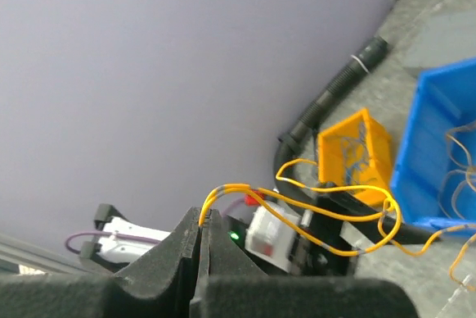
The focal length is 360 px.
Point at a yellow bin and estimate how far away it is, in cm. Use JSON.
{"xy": [355, 160], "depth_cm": 74.8}
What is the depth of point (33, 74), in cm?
74.5
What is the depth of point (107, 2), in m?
0.74
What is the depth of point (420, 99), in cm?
55.0
